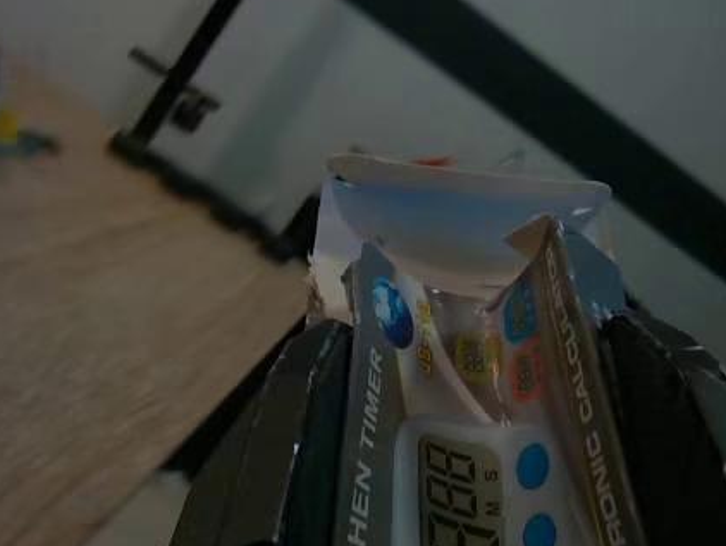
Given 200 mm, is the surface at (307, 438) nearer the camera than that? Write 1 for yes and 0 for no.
1
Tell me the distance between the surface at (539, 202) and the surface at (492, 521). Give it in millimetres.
62 mm.
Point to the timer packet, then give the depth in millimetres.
(475, 462), 106 mm
